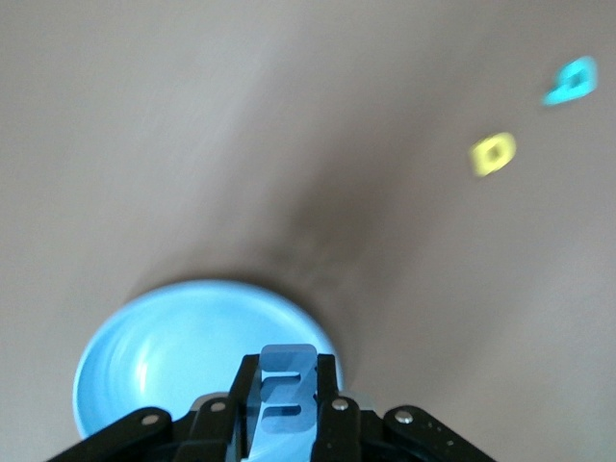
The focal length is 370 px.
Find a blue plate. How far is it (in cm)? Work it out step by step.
Pixel: (171, 348)
Edge pixels: (73, 392), (290, 303)
Size in pixels = sqrt((290 - 73)**2 + (392 - 303)**2) = 235 px
True size ~ 16.8 cm
Distance = focal length * true size / size in pixels = 370 * 16.8 / 235 = 26.5 cm
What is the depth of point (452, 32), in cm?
25.2
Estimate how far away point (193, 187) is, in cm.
26.1
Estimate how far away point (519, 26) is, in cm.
25.6
